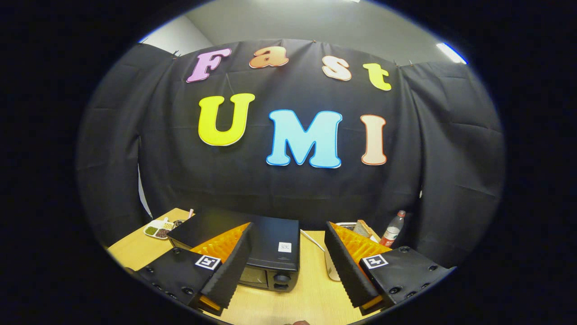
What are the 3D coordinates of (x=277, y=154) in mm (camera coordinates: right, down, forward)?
(-66, -52, 633)

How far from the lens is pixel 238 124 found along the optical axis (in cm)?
61.2

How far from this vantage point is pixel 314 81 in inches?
23.79

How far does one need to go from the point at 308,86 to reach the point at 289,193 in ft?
1.951

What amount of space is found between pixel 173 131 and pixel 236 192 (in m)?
0.548

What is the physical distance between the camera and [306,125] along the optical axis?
624 mm

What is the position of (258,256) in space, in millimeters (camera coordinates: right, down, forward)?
(-68, 206, 224)

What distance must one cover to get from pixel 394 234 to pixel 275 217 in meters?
0.539

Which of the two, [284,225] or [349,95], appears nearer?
[284,225]

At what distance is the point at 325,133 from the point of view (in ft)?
2.064

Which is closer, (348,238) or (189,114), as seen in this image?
(348,238)

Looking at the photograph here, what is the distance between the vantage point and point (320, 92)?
2.005ft

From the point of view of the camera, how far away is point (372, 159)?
2.110 feet

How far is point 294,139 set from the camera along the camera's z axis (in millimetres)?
629

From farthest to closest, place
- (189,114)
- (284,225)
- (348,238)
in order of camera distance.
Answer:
(189,114), (284,225), (348,238)

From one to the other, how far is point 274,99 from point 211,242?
26.35 inches

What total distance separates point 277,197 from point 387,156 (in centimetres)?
61.7

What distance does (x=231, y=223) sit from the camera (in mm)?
346

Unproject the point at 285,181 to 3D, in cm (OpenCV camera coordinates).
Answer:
(-3.4, 8.3, 64.4)

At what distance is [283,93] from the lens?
0.607 meters

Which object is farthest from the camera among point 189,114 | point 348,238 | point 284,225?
point 189,114

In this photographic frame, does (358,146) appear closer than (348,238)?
No

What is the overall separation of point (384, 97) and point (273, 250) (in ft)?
3.075
